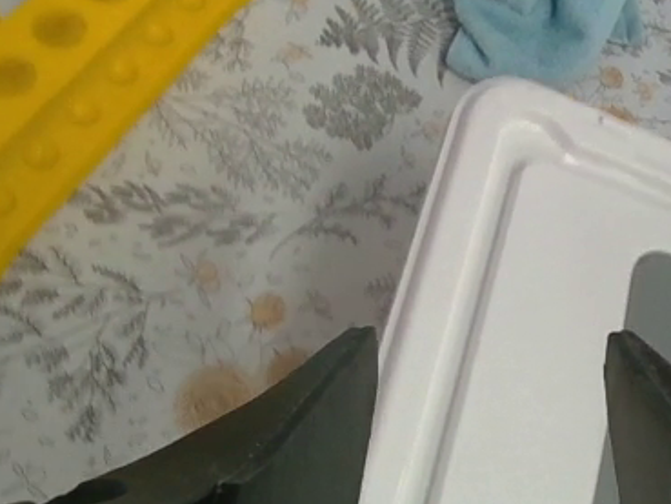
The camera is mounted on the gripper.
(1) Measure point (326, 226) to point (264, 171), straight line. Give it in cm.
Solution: 4.8 cm
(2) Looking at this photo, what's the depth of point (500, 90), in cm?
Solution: Roughly 33.1 cm.
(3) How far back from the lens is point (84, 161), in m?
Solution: 0.443 m, roughly.
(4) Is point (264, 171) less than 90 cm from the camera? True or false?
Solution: true
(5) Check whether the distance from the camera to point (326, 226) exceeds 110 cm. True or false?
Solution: false
